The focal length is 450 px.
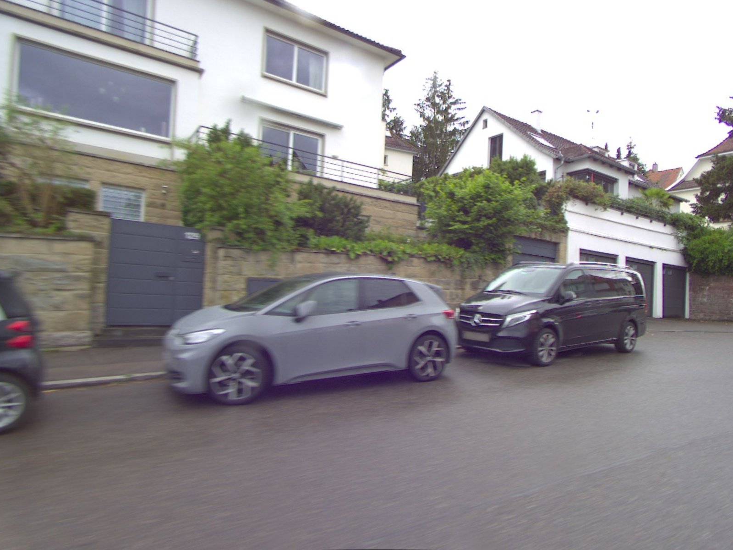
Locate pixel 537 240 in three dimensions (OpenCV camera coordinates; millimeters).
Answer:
(5899, -1143, 15406)

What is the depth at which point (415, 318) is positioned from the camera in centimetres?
663

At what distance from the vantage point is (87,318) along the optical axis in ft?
27.3

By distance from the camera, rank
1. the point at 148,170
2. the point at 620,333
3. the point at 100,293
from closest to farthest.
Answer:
the point at 100,293 → the point at 620,333 → the point at 148,170

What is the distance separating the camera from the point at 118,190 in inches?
512

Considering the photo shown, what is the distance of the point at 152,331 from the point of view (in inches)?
356

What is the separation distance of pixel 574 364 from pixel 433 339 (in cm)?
297

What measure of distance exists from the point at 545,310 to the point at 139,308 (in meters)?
7.72

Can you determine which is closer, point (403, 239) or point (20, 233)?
point (20, 233)

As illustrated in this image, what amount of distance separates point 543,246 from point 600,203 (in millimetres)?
3530

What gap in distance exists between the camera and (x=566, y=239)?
1602cm

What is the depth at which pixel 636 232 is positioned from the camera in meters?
19.0

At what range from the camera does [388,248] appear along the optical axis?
11.7 meters

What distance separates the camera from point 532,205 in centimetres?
1555

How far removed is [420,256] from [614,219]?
10461mm

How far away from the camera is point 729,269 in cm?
1952

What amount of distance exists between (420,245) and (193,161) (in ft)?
19.9

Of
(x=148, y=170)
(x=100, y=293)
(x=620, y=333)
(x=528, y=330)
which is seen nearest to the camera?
(x=528, y=330)

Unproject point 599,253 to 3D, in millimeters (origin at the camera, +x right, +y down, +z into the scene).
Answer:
(9145, -823, 17365)

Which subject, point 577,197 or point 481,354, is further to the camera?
point 577,197

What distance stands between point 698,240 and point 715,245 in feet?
2.15

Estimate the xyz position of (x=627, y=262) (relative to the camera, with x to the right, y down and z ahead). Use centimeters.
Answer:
(1094, -52, 1856)

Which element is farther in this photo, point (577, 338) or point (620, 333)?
point (620, 333)
